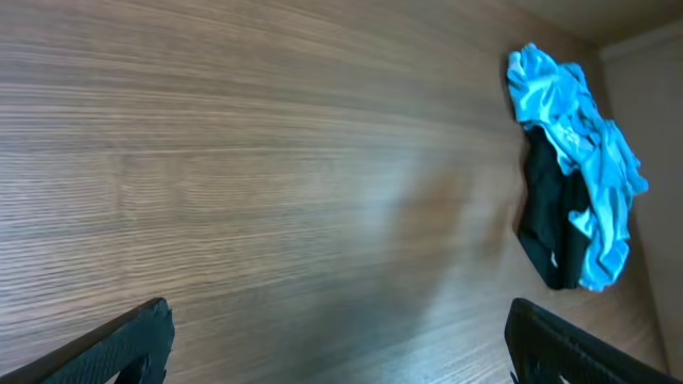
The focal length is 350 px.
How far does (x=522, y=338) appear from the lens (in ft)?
0.28

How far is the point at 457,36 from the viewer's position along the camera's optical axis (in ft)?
1.56

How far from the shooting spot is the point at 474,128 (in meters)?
0.46

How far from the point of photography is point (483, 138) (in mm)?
471

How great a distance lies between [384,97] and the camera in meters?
0.38

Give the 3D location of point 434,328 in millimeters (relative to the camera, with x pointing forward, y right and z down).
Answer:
(363, 97, 142)

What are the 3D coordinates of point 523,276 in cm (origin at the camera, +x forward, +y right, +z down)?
(46.9, 24.7, 11.5)

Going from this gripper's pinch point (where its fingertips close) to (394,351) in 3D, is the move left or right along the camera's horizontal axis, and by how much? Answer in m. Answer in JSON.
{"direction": "right", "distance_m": 0.050}

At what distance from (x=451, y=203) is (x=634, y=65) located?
67.9cm

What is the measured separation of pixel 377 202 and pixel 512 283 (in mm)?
243

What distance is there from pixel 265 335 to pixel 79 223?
14.6 cm

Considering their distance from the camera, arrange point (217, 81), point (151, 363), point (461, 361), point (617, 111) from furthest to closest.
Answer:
point (617, 111) > point (461, 361) > point (217, 81) > point (151, 363)

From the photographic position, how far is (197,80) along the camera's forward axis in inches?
10.52

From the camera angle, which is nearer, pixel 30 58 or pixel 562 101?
pixel 30 58

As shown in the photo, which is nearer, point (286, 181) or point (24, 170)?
point (24, 170)

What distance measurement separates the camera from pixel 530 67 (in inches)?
20.79

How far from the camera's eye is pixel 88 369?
0.212 ft

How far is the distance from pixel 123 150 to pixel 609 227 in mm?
612

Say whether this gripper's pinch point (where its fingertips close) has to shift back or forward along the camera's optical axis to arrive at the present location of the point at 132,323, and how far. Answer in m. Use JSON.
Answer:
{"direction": "back", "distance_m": 0.018}

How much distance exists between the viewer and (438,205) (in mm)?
397

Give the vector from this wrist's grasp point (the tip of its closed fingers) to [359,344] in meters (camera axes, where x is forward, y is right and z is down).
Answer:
(0.213, 0.016, 0.101)

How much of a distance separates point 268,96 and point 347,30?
129 millimetres

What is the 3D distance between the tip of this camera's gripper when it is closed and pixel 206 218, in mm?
187

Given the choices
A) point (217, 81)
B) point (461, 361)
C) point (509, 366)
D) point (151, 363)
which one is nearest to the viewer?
point (151, 363)

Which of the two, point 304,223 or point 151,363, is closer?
point 151,363

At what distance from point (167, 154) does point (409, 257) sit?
9.60 inches

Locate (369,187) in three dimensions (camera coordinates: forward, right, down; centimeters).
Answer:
(34.5, 2.7, -0.5)
